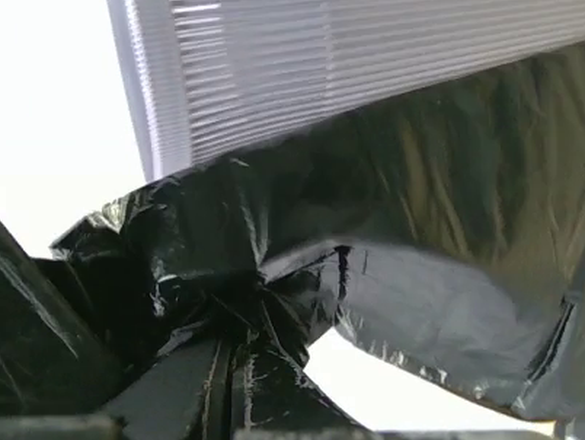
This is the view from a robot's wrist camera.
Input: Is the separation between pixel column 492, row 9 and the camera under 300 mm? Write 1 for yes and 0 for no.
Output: 0
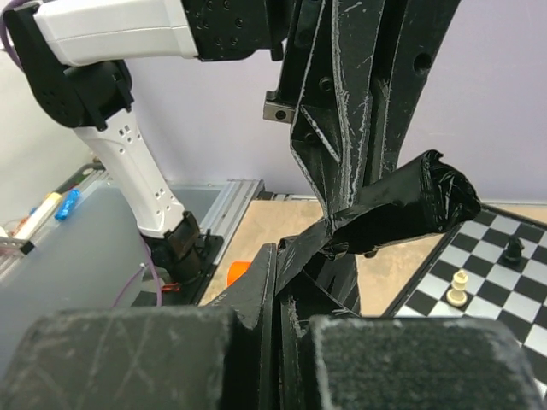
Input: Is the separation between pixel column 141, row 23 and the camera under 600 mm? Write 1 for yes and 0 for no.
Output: 1
